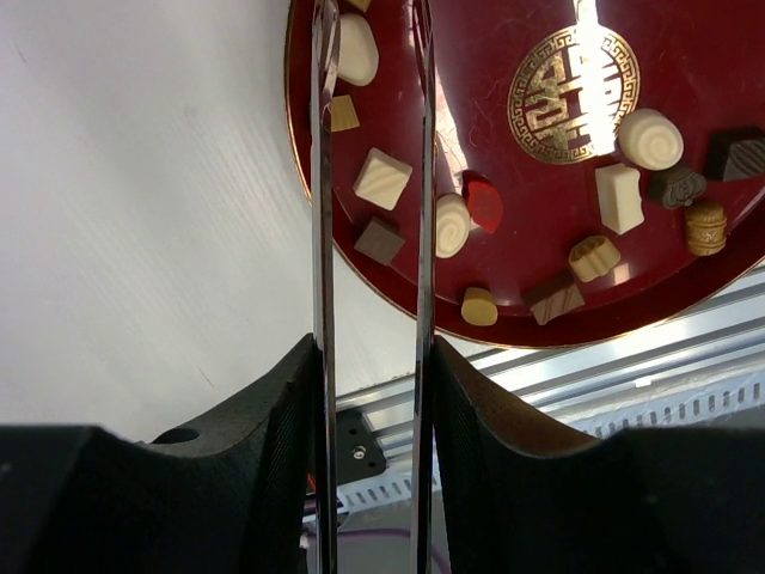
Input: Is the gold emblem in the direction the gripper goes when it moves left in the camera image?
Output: No
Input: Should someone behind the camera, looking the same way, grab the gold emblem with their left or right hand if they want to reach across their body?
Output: Left
